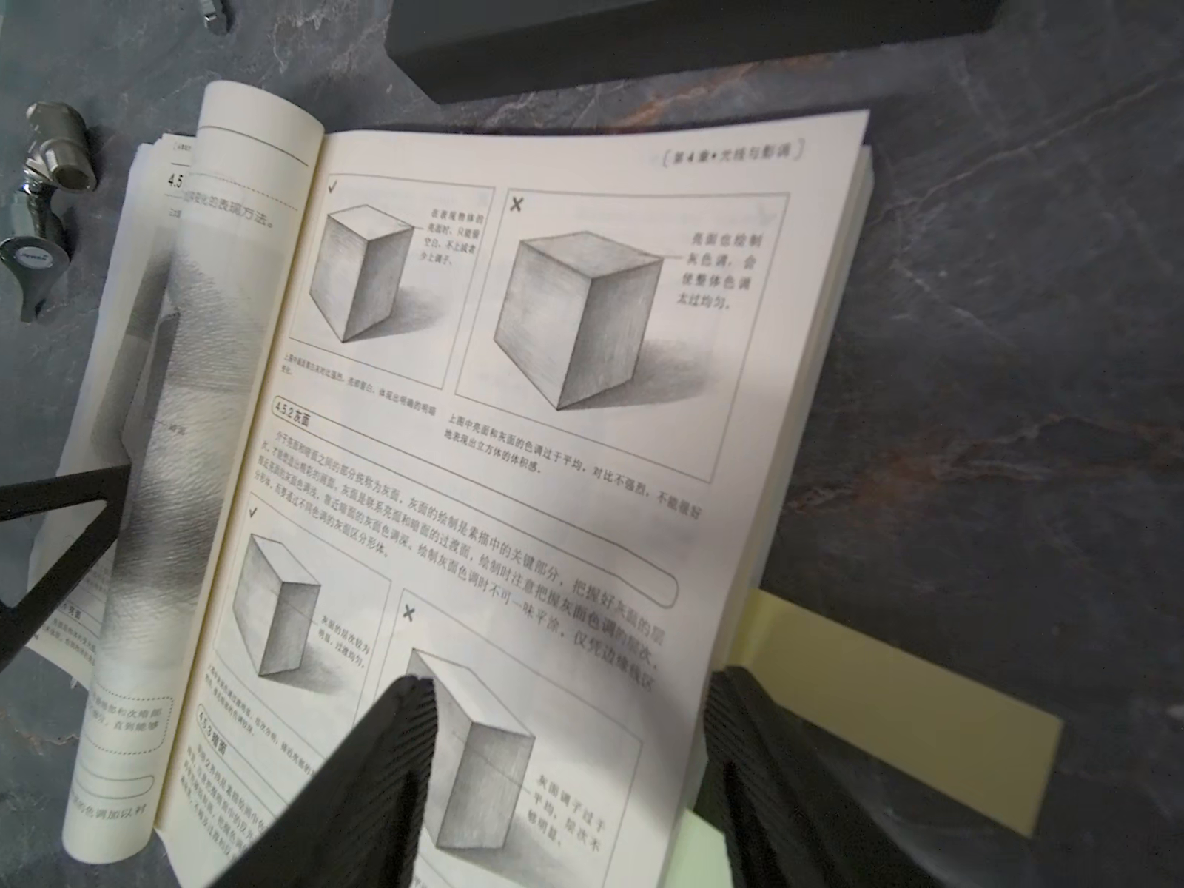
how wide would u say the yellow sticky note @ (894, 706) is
2.2 centimetres.

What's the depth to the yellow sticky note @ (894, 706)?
10.4 centimetres.

